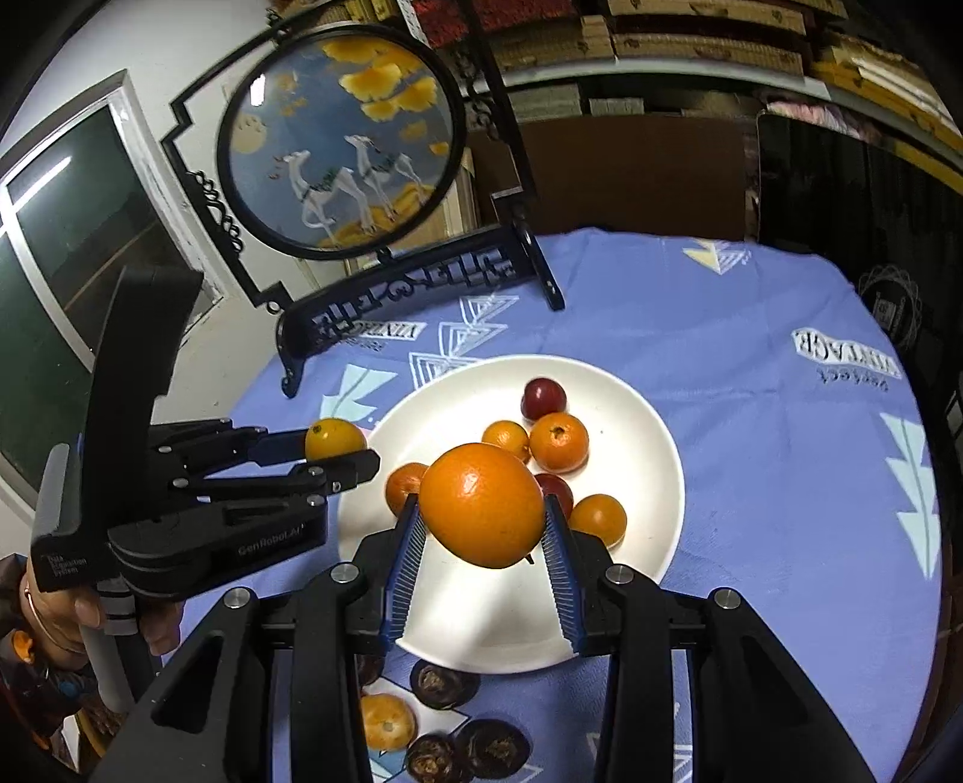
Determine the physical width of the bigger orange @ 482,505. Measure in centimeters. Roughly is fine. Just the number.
4
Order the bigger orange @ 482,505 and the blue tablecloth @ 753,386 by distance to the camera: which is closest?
bigger orange
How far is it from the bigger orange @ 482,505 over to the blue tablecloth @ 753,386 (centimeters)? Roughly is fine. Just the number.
29
